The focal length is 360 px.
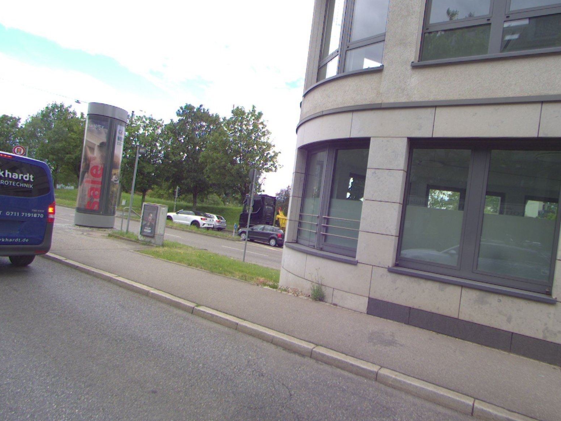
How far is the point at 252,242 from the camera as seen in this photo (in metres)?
27.5

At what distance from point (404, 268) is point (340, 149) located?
7.83ft

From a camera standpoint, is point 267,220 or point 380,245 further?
point 267,220

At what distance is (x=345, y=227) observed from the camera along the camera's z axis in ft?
20.8

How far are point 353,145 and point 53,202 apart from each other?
5257 millimetres

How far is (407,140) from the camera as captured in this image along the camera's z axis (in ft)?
18.0

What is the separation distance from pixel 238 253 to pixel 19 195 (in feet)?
49.1

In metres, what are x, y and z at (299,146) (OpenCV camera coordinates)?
(0.41, -1.30, 7.65)

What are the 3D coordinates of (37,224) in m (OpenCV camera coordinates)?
(-3.96, 0.22, 6.19)

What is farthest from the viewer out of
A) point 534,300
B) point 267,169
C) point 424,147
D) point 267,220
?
point 267,169

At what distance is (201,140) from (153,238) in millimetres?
32350

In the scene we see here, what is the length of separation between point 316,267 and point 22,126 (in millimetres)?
60094

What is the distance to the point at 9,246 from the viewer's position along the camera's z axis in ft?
19.4

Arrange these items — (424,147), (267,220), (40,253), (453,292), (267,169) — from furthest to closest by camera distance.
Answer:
(267,169), (267,220), (40,253), (424,147), (453,292)

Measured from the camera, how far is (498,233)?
16.0 ft

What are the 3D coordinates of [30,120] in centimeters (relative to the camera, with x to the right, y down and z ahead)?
(-3647, -1275, 5595)

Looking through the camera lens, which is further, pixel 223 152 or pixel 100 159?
pixel 223 152

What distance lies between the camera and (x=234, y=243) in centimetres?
2467

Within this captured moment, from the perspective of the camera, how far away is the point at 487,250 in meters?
4.92

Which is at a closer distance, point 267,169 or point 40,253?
point 40,253

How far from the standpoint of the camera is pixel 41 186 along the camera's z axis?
622 centimetres

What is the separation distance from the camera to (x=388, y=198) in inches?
219

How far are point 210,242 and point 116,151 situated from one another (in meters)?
9.18
